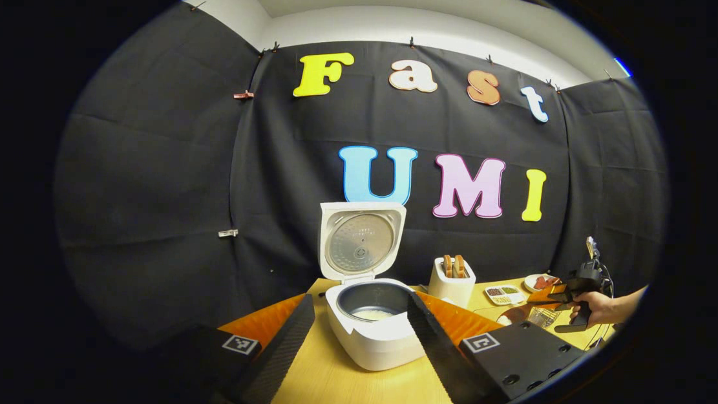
Could you estimate how far point 229,135 is from the camera?
That's 767 mm.

Point to the open-lidded rice cooker. Write "skip" for anything that's not in the picture.
373,333

